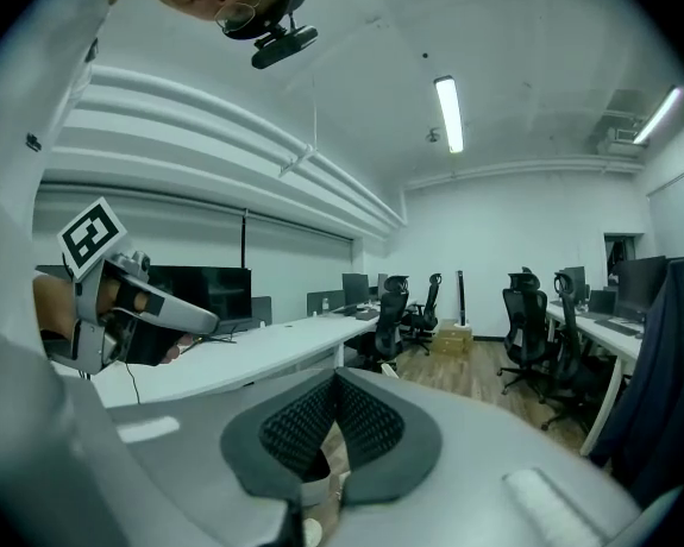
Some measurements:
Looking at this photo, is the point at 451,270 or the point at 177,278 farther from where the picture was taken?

The point at 451,270

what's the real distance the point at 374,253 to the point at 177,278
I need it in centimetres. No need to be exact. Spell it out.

Two hundred seventy-eight centimetres

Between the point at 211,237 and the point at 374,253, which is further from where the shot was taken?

The point at 374,253

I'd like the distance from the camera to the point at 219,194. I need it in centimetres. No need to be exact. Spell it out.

One hundred fourteen centimetres

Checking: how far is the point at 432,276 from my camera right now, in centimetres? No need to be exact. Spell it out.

Two hundred forty-eight centimetres

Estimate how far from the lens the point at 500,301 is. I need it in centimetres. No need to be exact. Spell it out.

Two hundred thirty-seven centimetres

